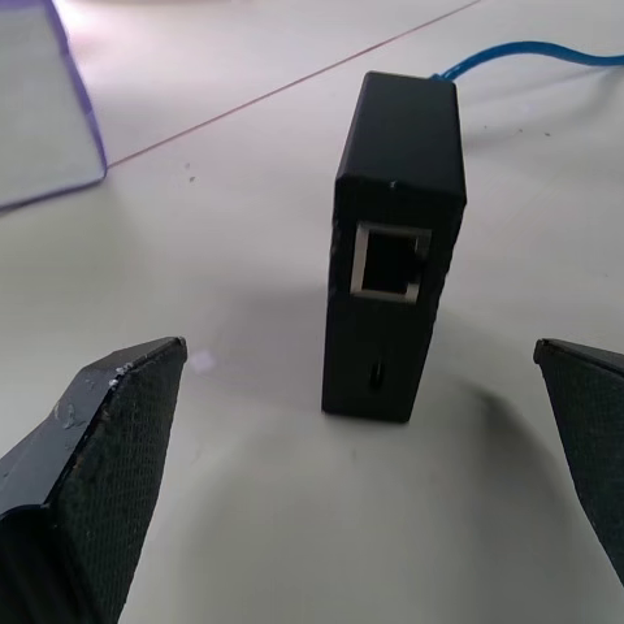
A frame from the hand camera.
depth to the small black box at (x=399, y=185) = 7.8 centimetres.
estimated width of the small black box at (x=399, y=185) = 2.0 centimetres.
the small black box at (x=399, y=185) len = 7.3 centimetres.
